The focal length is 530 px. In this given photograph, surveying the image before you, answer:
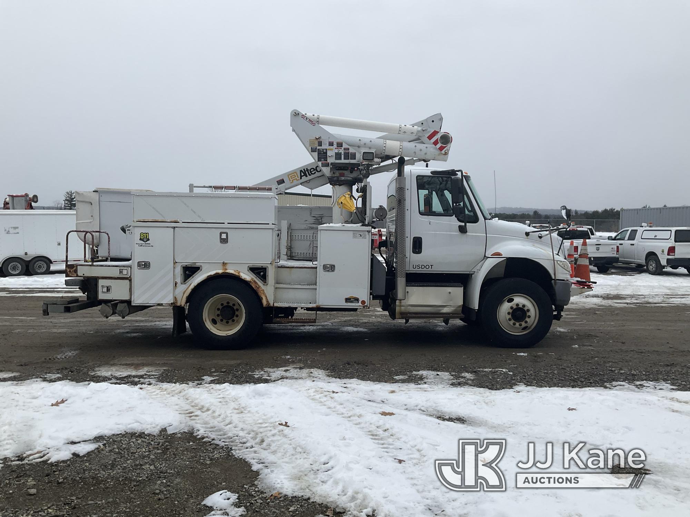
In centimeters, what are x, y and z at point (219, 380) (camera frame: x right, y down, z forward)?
(-153, 149, 645)

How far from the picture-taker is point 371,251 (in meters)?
8.05

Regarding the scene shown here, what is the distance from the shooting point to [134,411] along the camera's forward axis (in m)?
5.21

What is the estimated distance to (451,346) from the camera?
8414mm

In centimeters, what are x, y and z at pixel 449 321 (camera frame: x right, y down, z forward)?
(212, 127, 1070)

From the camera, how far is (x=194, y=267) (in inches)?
308

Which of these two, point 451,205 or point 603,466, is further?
point 451,205

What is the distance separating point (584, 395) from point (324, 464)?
3152 millimetres

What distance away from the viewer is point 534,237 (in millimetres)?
8320

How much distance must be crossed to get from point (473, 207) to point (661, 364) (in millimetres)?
3376

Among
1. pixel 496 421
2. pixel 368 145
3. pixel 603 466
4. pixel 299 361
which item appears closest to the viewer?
pixel 603 466

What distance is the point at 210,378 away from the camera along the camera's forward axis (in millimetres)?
6512

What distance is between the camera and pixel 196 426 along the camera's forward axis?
16.2 ft

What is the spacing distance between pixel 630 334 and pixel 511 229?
3.44 meters

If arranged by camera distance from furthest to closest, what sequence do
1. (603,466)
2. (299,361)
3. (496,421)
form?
(299,361) > (496,421) > (603,466)

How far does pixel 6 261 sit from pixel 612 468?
74.2 feet

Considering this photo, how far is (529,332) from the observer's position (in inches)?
320

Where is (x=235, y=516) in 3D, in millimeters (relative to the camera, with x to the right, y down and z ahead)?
(-711, 1679, 3428)

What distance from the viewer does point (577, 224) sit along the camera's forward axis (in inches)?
1535

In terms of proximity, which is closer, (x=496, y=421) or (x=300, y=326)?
(x=496, y=421)

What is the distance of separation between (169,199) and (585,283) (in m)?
6.71

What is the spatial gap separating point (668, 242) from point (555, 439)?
20.1 meters
